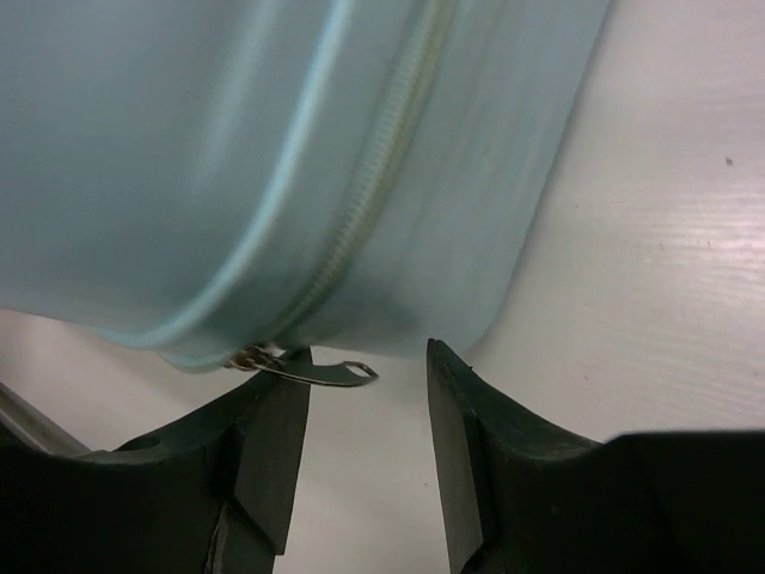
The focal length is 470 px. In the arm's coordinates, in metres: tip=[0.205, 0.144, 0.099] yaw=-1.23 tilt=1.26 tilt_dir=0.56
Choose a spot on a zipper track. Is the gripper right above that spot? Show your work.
Zipper track: pixel (372, 203)
Where the gripper would land: (368, 351)
Gap right in the image ≈ 0.025 m
Gap up in the image ≈ 0.031 m
Image right, in the arm's axes = (cos(yaw), sin(yaw)) = (cos(-1.23), sin(-1.23)) = (0.334, -0.942)
Image up, in the arm's axes = (-sin(yaw), cos(yaw)) = (0.942, 0.334)
Move = gap right × image right + gap up × image up = 0.025 × (0.334, -0.942) + 0.031 × (0.942, 0.334) = (0.038, -0.013) m
Target = tip + move = (0.205, 0.144) + (0.038, -0.013) = (0.243, 0.131) m
Distance to move = √(0.038² + (-0.013)²) = 0.040 m
Lined up (within 0.02 m)? 0.040 ≥ 0.02, so no
